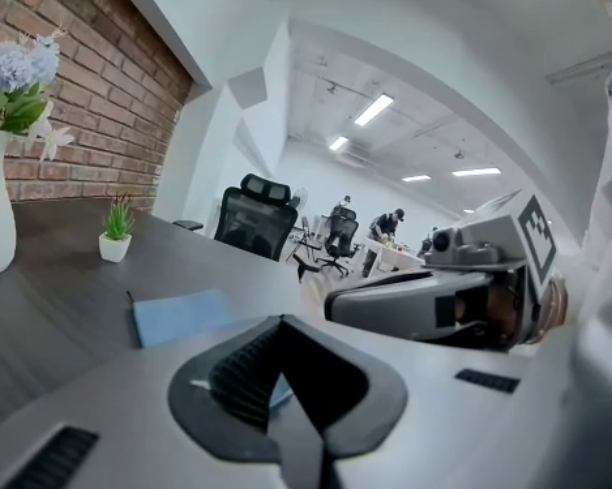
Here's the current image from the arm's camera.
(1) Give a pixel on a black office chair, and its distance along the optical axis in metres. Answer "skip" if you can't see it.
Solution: column 253, row 217, 1.23 meters
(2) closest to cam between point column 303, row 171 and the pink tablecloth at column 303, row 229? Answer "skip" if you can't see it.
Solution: skip
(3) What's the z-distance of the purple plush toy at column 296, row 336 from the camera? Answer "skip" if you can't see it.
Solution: skip
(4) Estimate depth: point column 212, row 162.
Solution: 1.03 meters
